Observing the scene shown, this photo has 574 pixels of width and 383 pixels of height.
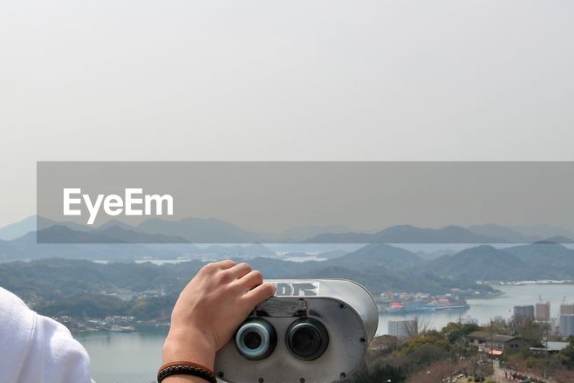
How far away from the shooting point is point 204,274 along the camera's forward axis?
1.03 metres

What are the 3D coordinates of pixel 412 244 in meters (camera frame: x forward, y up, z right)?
(3.39, -0.20, 0.47)

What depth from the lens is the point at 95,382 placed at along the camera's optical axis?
69 centimetres

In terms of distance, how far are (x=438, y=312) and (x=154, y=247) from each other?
1.10 meters

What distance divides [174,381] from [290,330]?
0.97ft

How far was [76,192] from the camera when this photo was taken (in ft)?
12.9

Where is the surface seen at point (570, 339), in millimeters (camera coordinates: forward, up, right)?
(2997, -493, 936)

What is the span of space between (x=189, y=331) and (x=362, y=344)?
0.97 ft

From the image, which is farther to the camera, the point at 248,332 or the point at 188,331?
the point at 248,332

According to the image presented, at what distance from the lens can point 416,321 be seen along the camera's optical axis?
2.67 meters

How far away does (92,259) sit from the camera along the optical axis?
3205mm

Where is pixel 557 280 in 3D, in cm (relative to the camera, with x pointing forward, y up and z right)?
(338, -33, 101)

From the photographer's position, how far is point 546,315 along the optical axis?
315 centimetres

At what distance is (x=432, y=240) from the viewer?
11.8ft

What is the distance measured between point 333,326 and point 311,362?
2.2 inches

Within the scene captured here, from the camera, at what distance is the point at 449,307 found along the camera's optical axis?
2.96 meters

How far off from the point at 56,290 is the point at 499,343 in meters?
1.47

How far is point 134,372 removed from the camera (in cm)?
160

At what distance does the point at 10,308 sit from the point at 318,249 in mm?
2704
